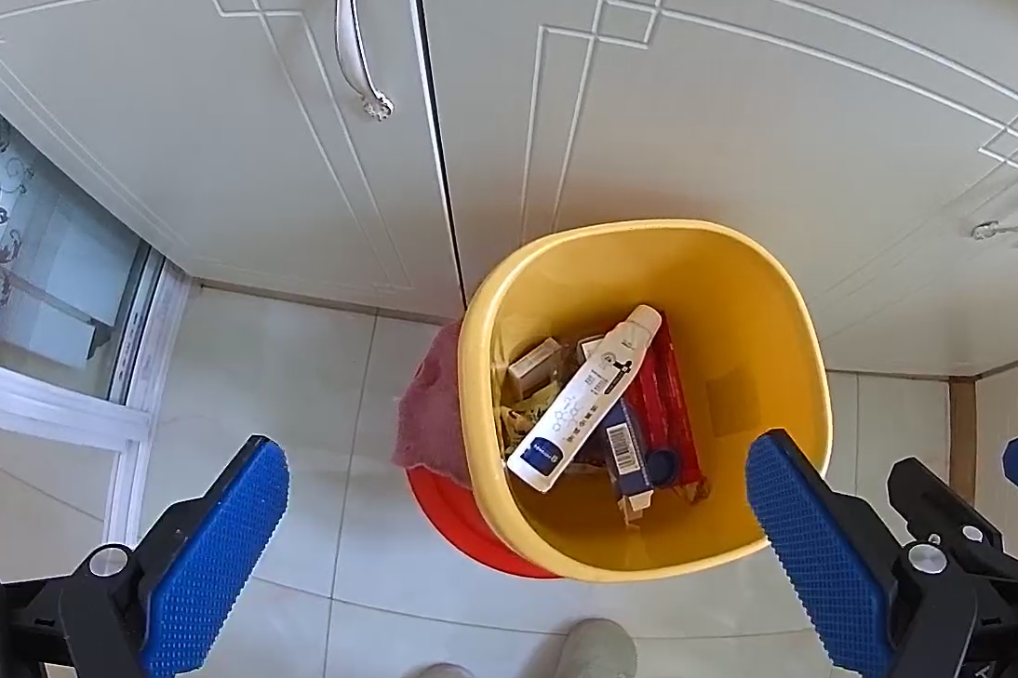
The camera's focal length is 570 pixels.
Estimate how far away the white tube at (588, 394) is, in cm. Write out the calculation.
Actual size ≈ 16.6 cm
Edge pixels: (524, 482), (652, 308)
Apparent size = √((652 − 524)² + (482 − 308)²) = 216 px
Depth = focal length × actual size / apparent size = 570 × 16.6 / 216 = 43.8 cm
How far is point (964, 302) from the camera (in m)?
0.443
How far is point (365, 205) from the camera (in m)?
0.451
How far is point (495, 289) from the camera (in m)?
0.321
